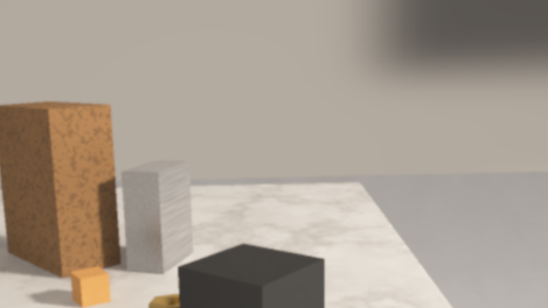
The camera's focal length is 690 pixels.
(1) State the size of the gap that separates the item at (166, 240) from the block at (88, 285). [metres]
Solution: 0.055
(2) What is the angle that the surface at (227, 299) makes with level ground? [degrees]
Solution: 90
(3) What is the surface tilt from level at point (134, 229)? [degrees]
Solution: 90
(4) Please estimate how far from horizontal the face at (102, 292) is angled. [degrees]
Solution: 90
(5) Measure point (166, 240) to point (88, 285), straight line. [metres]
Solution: 0.092
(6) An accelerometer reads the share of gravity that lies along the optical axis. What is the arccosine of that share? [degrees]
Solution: 82
